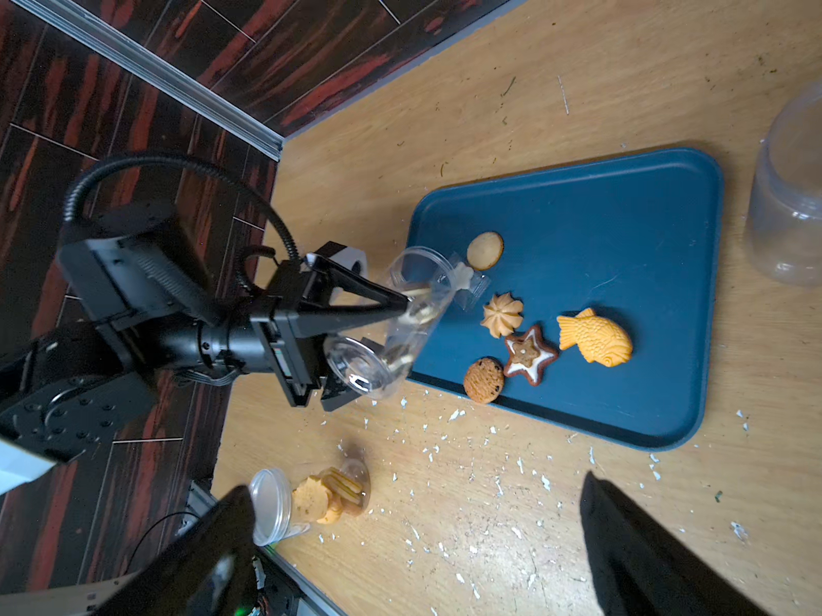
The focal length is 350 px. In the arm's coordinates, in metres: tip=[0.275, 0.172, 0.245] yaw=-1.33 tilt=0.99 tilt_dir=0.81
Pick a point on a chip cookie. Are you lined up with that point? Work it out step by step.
Chip cookie: pixel (485, 375)
Going straight down, the gripper lands at: (609, 456)
Offset right in the image ~ -0.094 m
Offset up in the image ~ 0.063 m
Image right, in the arm's axes = (cos(yaw), sin(yaw)) = (cos(-1.33), sin(-1.33)) = (0.238, -0.971)
Image up, in the arm's axes = (-sin(yaw), cos(yaw)) = (0.971, 0.238)
Move = offset right * image right + offset up * image up = -0.094 * (0.238, -0.971) + 0.063 * (0.971, 0.238) = (0.039, 0.106) m
Target = tip + move = (0.275, 0.172) + (0.039, 0.106) = (0.314, 0.278) m
Length of the move = sqrt(0.039**2 + 0.106**2) = 0.113 m
Lined up (within 0.02 m)? 0.113 >= 0.02, so no
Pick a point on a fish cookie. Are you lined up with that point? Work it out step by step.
Fish cookie: pixel (588, 330)
Going straight down, the gripper lands at: (609, 456)
Offset right in the image ~ 0.003 m
Offset up in the image ~ 0.090 m
Image right, in the arm's axes = (cos(yaw), sin(yaw)) = (cos(-1.33), sin(-1.33)) = (0.238, -0.971)
Image up, in the arm's axes = (-sin(yaw), cos(yaw)) = (0.971, 0.238)
Move = offset right * image right + offset up * image up = 0.003 * (0.238, -0.971) + 0.090 * (0.971, 0.238) = (0.088, 0.019) m
Target = tip + move = (0.275, 0.172) + (0.088, 0.019) = (0.363, 0.191) m
Length of the move = sqrt(0.088**2 + 0.019**2) = 0.090 m
Lined up (within 0.02 m)? 0.090 >= 0.02, so no
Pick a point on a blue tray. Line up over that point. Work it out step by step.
Blue tray: pixel (609, 229)
Going straight down, the gripper lands at: (609, 456)
Offset right in the image ~ 0.027 m
Offset up in the image ~ 0.173 m
Image right, in the arm's axes = (cos(yaw), sin(yaw)) = (cos(-1.33), sin(-1.33)) = (0.238, -0.971)
Image up, in the arm's axes = (-sin(yaw), cos(yaw)) = (0.971, 0.238)
Move = offset right * image right + offset up * image up = 0.027 * (0.238, -0.971) + 0.173 * (0.971, 0.238) = (0.174, 0.015) m
Target = tip + move = (0.275, 0.172) + (0.174, 0.015) = (0.449, 0.187) m
Length of the move = sqrt(0.174**2 + 0.015**2) = 0.175 m
Lined up to begin with (within 0.02 m)? 0.175 >= 0.02, so no
